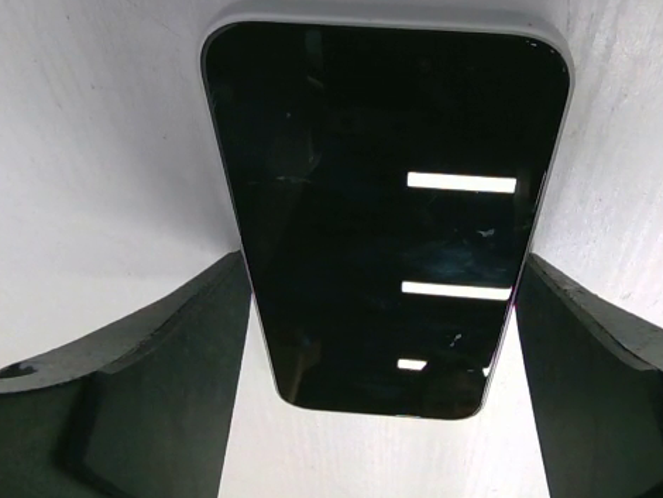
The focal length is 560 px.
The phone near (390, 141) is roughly seven centimetres across.
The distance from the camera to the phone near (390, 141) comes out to eleven centimetres.
